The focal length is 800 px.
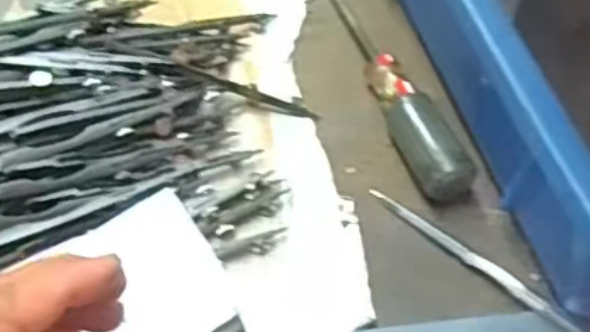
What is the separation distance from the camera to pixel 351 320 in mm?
340

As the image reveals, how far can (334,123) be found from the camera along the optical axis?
0.396m

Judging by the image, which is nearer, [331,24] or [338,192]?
[338,192]

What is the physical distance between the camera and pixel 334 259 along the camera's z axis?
0.358 metres

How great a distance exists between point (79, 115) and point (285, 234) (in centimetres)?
10.6

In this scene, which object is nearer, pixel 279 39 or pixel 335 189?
pixel 335 189

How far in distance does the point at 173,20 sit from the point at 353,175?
0.125 m

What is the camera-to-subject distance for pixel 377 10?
1.421ft

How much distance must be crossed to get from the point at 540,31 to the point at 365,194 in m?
0.104

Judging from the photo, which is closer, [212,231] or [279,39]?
[212,231]

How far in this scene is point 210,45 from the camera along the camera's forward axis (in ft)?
1.315

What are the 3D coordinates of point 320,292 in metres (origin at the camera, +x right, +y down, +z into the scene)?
(0.010, 0.053, 0.347)

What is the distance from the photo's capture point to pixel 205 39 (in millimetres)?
400

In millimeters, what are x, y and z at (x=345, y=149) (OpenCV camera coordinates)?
(24, -8, 390)

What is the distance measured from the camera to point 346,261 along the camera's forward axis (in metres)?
0.358

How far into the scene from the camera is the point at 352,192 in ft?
1.238

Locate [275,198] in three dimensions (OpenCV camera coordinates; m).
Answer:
(-0.009, 0.014, 0.366)

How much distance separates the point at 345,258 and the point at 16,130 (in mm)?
154

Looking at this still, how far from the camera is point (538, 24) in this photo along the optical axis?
0.352 m

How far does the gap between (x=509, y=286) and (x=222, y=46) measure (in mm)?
176

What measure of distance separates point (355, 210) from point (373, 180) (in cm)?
1.9
